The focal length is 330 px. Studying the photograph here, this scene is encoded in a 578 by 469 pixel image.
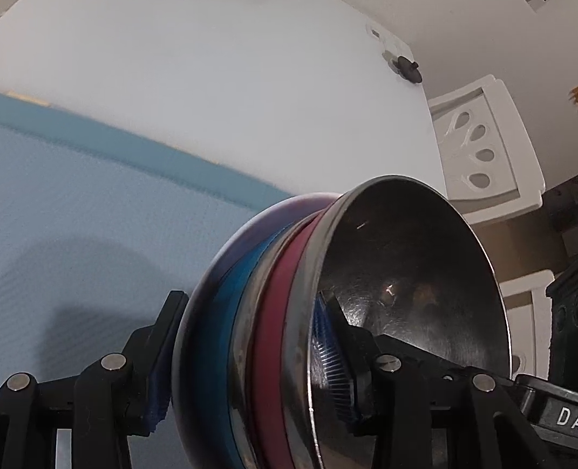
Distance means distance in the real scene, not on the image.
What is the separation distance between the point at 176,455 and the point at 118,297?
141 mm

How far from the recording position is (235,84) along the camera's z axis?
37.4cm

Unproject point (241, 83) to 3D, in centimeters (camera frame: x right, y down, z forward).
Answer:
(-5.6, -18.9, 37.9)

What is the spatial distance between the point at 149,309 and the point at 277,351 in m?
0.202

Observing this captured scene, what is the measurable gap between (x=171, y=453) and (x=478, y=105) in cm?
83.9

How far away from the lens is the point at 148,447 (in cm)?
20.4

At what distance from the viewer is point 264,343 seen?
0.076 metres

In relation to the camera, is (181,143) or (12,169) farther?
(181,143)

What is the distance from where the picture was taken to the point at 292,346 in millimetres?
69

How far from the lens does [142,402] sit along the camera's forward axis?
0.210 feet

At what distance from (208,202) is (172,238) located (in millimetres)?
48

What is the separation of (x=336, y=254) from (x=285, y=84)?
347 mm

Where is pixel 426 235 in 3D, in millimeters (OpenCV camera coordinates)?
(62, 1, 140)

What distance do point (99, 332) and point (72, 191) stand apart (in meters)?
0.119

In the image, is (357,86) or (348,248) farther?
(357,86)

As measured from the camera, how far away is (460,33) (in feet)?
2.206

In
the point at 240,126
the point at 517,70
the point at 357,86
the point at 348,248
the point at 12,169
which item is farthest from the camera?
the point at 517,70

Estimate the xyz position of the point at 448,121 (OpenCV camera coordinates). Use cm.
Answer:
(39.4, -26.5, 70.1)

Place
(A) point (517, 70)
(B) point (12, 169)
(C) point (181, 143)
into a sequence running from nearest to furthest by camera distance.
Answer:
(B) point (12, 169), (C) point (181, 143), (A) point (517, 70)

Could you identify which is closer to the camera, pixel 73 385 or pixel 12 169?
pixel 73 385

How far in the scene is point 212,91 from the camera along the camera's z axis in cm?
35.2

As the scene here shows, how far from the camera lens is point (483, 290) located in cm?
14.6

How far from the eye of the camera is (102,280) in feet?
0.743
